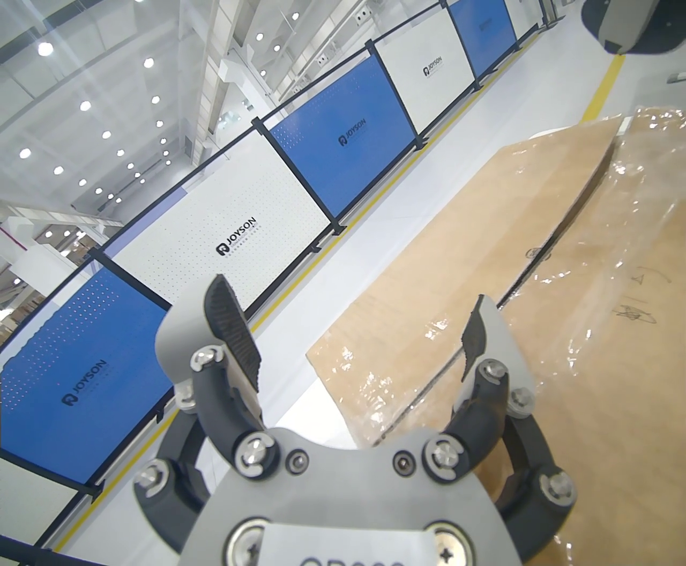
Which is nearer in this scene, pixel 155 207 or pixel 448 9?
pixel 155 207

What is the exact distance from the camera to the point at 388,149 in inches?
101.92

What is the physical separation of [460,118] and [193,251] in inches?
115.64

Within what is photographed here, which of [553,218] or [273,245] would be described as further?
[273,245]

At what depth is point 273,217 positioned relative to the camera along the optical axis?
83.31 inches

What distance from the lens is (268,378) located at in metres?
1.52

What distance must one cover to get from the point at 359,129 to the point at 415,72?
94.5 centimetres

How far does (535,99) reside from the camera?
6.586 ft

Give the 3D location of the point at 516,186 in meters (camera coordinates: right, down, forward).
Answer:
(0.288, -0.168, 0.434)

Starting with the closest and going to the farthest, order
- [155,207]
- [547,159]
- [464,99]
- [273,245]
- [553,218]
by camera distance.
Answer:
[553,218] < [547,159] < [155,207] < [273,245] < [464,99]

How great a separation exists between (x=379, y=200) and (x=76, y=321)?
8.156 feet

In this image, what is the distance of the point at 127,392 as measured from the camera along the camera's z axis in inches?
69.70

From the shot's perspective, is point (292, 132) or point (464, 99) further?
point (464, 99)

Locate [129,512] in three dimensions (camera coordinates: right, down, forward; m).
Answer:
(-1.258, 1.309, 1.314)

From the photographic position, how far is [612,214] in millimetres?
309

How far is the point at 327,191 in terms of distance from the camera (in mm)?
2333

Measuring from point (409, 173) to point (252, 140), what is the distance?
1.44 meters

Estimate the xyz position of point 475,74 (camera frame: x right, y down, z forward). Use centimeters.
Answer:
(150.5, -252.0, 293.4)

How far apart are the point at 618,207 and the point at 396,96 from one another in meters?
2.82

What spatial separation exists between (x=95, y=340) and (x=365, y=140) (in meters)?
2.69

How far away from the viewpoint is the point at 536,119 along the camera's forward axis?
1.79 meters

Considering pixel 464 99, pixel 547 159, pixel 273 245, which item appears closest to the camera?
pixel 547 159

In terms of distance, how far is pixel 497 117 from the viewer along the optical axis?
86.45 inches
